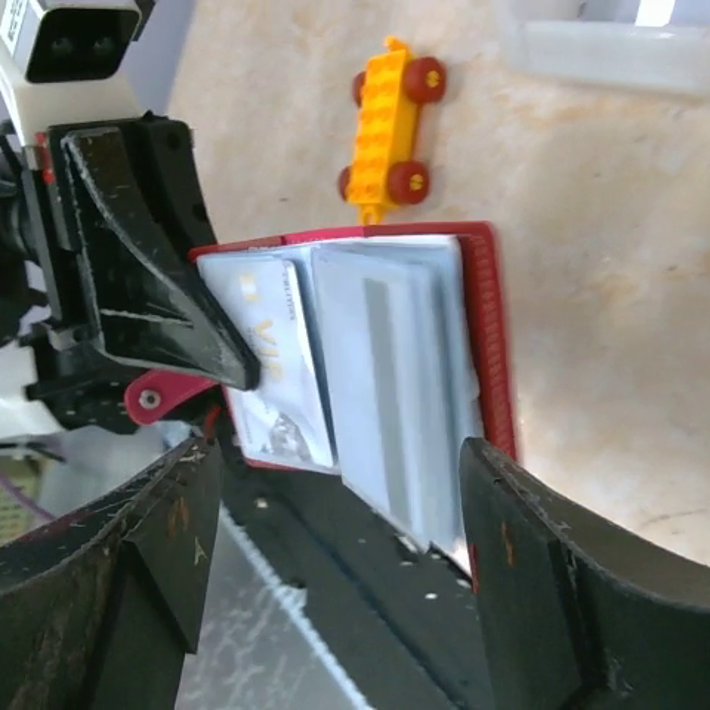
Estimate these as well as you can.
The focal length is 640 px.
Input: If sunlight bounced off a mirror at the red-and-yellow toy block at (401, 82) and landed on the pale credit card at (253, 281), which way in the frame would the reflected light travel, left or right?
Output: Left.
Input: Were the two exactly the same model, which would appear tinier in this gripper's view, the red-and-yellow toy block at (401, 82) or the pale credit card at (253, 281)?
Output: The red-and-yellow toy block.
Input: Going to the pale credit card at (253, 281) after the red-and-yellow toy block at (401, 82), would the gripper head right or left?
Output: Left.
